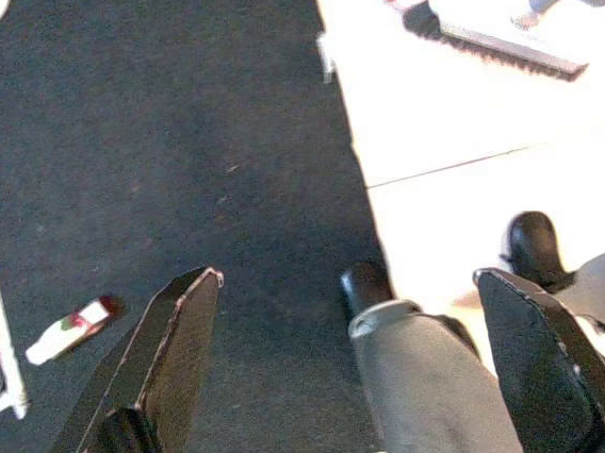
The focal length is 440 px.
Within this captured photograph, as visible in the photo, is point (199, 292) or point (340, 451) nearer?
point (199, 292)

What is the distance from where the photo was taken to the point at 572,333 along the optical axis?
7.6 cm

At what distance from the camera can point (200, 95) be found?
2.334 ft

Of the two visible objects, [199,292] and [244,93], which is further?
[244,93]

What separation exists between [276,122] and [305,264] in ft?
0.75

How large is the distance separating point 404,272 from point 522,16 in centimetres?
43.0

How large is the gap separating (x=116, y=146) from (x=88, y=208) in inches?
4.43

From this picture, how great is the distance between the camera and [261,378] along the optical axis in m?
0.68

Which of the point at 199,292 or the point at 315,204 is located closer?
the point at 199,292

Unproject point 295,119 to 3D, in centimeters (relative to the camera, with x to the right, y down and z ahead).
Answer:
(-1.1, -16.9, 69.3)

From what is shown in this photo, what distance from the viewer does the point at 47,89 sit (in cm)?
74.9

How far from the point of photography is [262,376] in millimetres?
681

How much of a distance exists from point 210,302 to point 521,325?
0.226 ft

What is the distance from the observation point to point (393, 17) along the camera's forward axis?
0.69 meters

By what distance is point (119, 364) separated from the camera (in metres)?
0.07

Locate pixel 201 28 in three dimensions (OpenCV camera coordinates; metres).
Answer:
(-0.164, -0.324, 0.717)

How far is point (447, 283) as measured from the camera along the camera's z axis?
66.7 centimetres

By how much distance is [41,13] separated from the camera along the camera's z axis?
0.75m

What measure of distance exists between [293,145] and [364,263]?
0.710 ft

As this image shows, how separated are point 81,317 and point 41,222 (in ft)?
0.59

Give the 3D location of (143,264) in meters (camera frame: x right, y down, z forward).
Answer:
(-0.254, 0.061, 0.706)
